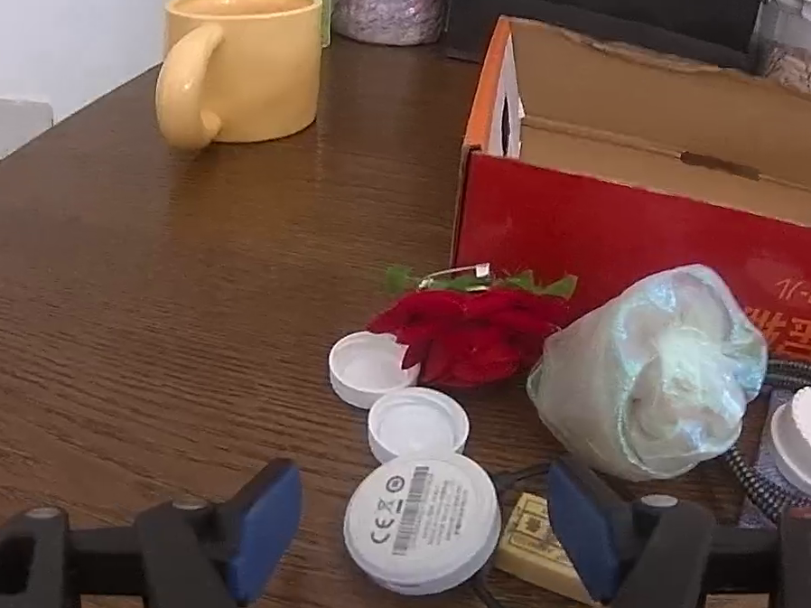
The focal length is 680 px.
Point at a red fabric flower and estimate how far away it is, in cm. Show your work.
Pixel: (461, 336)
Opposite edges: (467, 291), (471, 385)
Apparent span = √((471 - 467)² + (385 - 291)²) = 94 px
Real span ≈ 3.0 cm
Distance = focal length × real span / apparent span = 680 × 3.0 / 94 = 21.7 cm
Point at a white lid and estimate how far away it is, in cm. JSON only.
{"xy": [421, 524], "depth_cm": 15.8}
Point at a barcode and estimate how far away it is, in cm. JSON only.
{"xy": [421, 471], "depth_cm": 16.0}
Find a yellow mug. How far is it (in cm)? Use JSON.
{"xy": [240, 67], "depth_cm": 34.0}
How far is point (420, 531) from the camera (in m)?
0.157
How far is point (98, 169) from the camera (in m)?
0.334
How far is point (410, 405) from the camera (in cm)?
20.7
